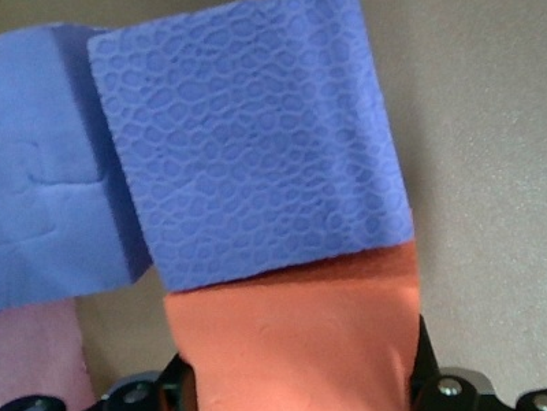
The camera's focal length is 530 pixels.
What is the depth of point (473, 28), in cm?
16.6
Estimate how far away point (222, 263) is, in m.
0.116
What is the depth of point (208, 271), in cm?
11.6
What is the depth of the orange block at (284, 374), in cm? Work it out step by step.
Actual span ≈ 5.2 cm
Edge pixels: (197, 389), (414, 353)
Apparent span = √((414 - 197)² + (389 - 353)²) = 220 px
Distance = focal length × actual span / apparent span = 530 × 5.2 / 220 = 12.5 cm
